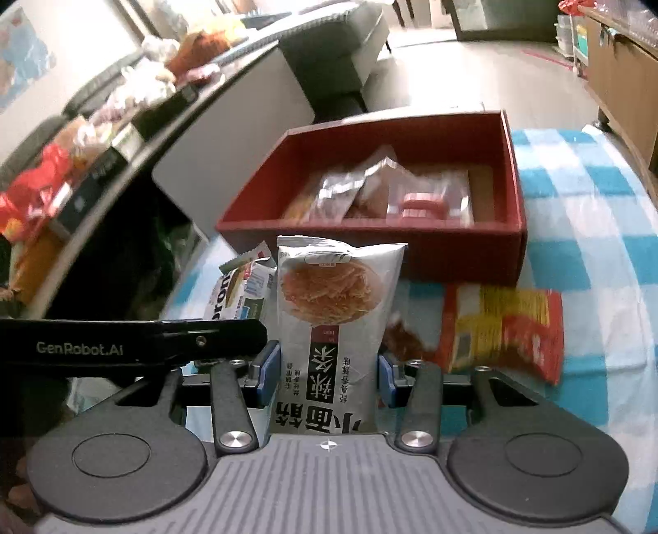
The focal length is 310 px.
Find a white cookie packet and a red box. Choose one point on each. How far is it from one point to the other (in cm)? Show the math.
White cookie packet: at (334, 299), depth: about 13.3 cm
Red box: at (483, 253), depth: about 19.6 cm
Offset across the image: about 10.9 cm
Depth offset = 19.6 - 13.3 = 6.3 cm
Distance = sqrt(offset across the image^2 + depth offset^2) = sqrt(10.9^2 + 6.3^2) = 12.6 cm
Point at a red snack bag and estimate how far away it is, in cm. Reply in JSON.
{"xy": [494, 327], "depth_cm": 19.0}
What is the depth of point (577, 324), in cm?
17.9
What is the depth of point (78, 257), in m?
0.350
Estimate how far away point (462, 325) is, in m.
0.207
